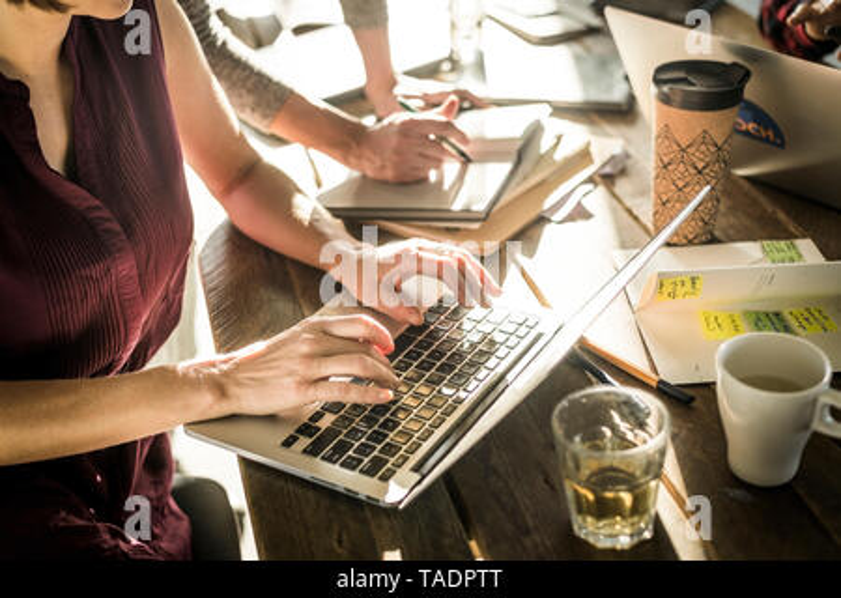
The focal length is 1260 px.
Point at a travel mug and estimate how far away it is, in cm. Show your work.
Pixel: (694, 141)
Edges: (681, 243), (703, 60)
Apparent size = √((703 - 681)² + (243 - 60)²) = 184 px
Actual size ≈ 14.7 cm
Distance from the camera = focal length · actual size / apparent size = 1260 · 14.7 / 184 = 100.7 cm
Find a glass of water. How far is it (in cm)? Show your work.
Pixel: (612, 462)
Edges: (606, 385), (617, 548)
Apparent size = √((617 - 606)² + (548 - 385)²) = 163 px
Actual size ≈ 10.0 cm
Distance from the camera = focal length · actual size / apparent size = 1260 · 10.0 / 163 = 77.3 cm
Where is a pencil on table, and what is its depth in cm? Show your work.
Pixel: (610, 355)
Edges: (514, 260), (686, 404)
Apparent size = √((686 - 514)² + (404 - 260)²) = 224 px
Actual size ≈ 15.5 cm
Distance from the camera = focal length · actual size / apparent size = 1260 · 15.5 / 224 = 87.2 cm
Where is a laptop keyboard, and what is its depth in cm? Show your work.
Pixel: (423, 389)
Edges: (322, 460), (522, 313)
Apparent size = √((522 - 322)² + (460 - 313)²) = 248 px
Actual size ≈ 17.3 cm
Distance from the camera = focal length · actual size / apparent size = 1260 · 17.3 / 248 = 87.9 cm
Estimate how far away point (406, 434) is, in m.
0.844
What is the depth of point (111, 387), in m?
0.910
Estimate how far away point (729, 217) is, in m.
1.075
